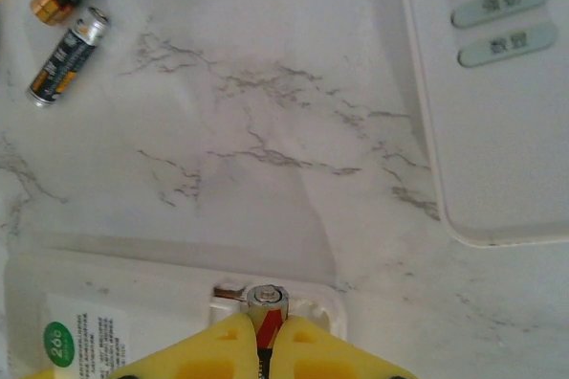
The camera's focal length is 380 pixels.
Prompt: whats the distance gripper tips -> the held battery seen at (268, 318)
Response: 1.1 centimeters.

